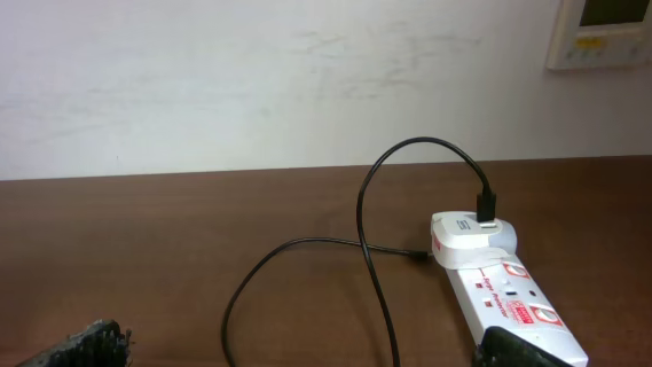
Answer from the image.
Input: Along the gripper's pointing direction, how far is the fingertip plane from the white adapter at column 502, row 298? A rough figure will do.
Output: 0.17 meters.
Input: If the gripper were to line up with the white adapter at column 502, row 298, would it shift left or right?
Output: Right.
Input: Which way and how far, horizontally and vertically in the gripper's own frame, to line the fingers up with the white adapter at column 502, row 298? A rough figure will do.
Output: 0.16 meters to the right / 0.12 meters down.
